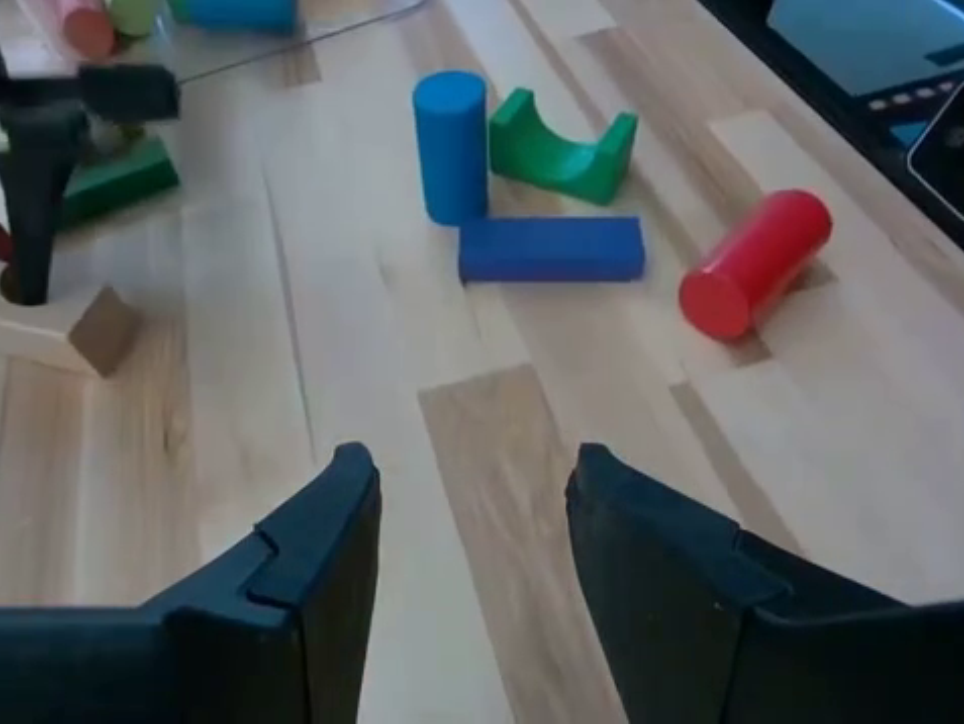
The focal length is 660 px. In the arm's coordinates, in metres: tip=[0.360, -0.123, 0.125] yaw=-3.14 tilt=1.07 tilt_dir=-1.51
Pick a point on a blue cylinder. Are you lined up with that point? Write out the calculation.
Blue cylinder: at (447, 96)
Where the gripper would land if lowered straight down: (486, 677)
Error right in the picture ~ 0.001 m
Error up in the picture ~ 0.191 m
Picture right, in the arm's axes = (cos(yaw), sin(yaw)) = (cos(-3.14), sin(-3.14)) = (-1.000, -0.002)
Picture up, in the arm's axes = (-sin(yaw), cos(yaw)) = (0.002, -1.000)
Move = error right * picture right + error up * picture up = 0.001 * (-1.000, -0.002) + 0.191 * (0.002, -1.000) = (-0.001, -0.191) m
Goal = tip + move = (0.360, -0.123) + (-0.001, -0.191) = (0.359, -0.314) m
Distance to move = sqrt((-0.001)**2 + (-0.191)**2) = 0.191 m
Lined up (within 0.02 m)? 0.191 >= 0.02, so no
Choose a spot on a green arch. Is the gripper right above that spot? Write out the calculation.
Green arch: at (576, 168)
Where the gripper would land if lowered straight down: (486, 677)
Error right in the picture ~ 0.057 m
Error up in the picture ~ 0.207 m
Picture right, in the arm's axes = (cos(yaw), sin(yaw)) = (cos(-3.14), sin(-3.14)) = (-1.000, -0.002)
Picture up, in the arm's axes = (-sin(yaw), cos(yaw)) = (0.002, -1.000)
Move = error right * picture right + error up * picture up = 0.057 * (-1.000, -0.002) + 0.207 * (0.002, -1.000) = (-0.057, -0.207) m
Goal = tip + move = (0.360, -0.123) + (-0.057, -0.207) = (0.303, -0.330) m
Distance to move = sqrt((-0.057)**2 + (-0.207)**2) = 0.215 m
Lined up (within 0.02 m)? 0.215 >= 0.02, so no
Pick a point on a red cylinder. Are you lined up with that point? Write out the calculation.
Red cylinder: at (734, 288)
Where the gripper would land if lowered straight down: (486, 677)
Error right in the picture ~ 0.098 m
Error up in the picture ~ 0.117 m
Picture right, in the arm's axes = (cos(yaw), sin(yaw)) = (cos(-3.14), sin(-3.14)) = (-1.000, -0.002)
Picture up, in the arm's axes = (-sin(yaw), cos(yaw)) = (0.002, -1.000)
Move = error right * picture right + error up * picture up = 0.098 * (-1.000, -0.002) + 0.117 * (0.002, -1.000) = (-0.098, -0.117) m
Goal = tip + move = (0.360, -0.123) + (-0.098, -0.117) = (0.262, -0.240) m
Distance to move = sqrt((-0.098)**2 + (-0.117)**2) = 0.153 m
Lined up (within 0.02 m)? 0.153 >= 0.02, so no
